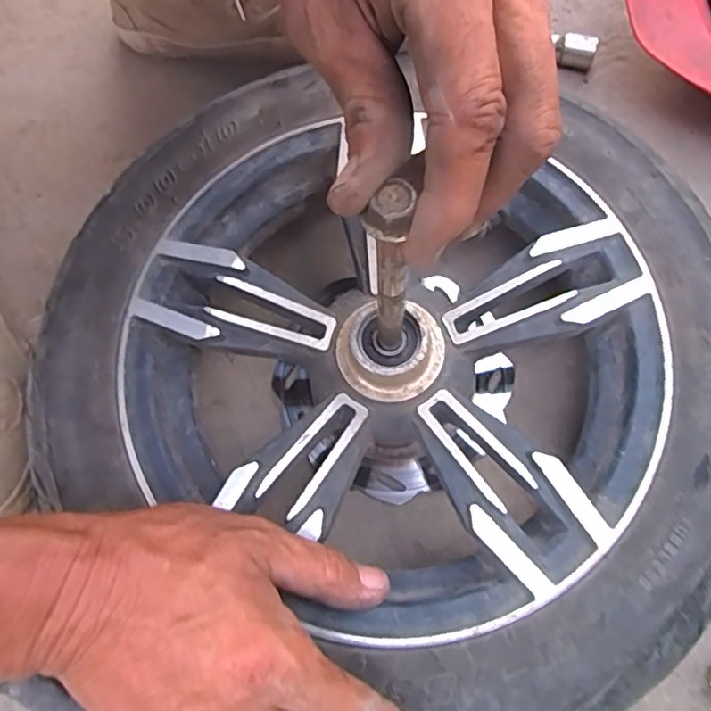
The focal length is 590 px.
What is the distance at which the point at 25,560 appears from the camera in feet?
0.722

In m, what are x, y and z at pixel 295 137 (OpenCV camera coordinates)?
(-0.035, -0.127, 0.342)

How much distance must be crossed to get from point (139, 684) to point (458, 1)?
251 mm

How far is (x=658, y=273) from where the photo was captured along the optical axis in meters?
0.297

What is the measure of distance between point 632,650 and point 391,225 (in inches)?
8.17

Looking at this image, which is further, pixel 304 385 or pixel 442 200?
pixel 304 385

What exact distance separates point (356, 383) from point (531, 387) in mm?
126

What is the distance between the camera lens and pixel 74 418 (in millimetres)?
302

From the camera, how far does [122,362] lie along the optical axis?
1.020ft

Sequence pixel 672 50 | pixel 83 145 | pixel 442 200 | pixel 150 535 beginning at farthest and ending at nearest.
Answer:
pixel 83 145
pixel 672 50
pixel 150 535
pixel 442 200

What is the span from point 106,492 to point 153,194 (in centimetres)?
16.1

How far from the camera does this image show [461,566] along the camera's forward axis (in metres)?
0.294

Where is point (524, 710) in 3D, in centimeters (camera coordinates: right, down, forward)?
(7.0, 14.5, 24.8)

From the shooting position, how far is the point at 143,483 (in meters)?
0.293

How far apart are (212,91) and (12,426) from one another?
0.873 ft

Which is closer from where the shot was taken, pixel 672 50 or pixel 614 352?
pixel 614 352

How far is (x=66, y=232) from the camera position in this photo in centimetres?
42.2

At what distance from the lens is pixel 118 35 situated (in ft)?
1.487

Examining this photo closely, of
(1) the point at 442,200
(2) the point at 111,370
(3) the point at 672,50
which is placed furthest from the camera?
(3) the point at 672,50

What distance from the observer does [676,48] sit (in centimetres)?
35.6

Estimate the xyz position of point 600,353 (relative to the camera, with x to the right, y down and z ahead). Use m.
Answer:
(0.133, -0.001, 0.316)
